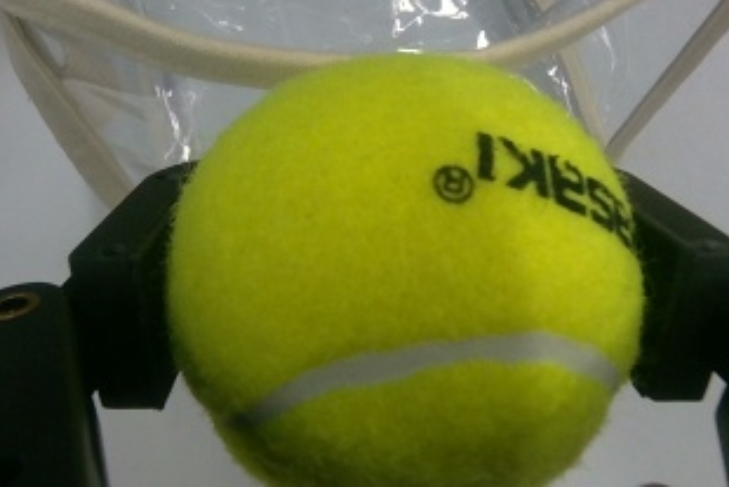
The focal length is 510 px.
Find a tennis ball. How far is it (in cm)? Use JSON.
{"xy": [405, 276], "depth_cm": 5.8}
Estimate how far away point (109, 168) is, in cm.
14.9
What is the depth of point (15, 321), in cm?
6.7
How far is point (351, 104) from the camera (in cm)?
6.8
